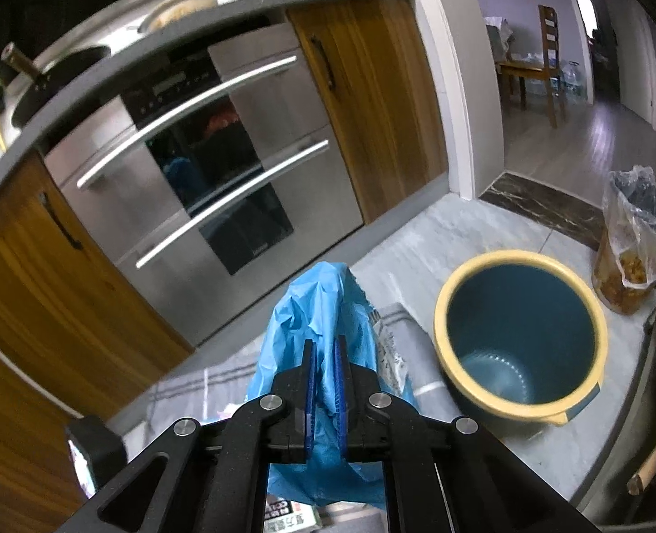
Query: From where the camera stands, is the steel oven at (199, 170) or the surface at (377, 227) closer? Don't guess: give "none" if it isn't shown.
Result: the steel oven at (199, 170)
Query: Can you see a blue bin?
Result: yes
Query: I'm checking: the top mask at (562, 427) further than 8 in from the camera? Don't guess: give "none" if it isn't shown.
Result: none
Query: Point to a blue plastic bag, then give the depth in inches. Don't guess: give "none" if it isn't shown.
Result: (321, 310), 4.8 in
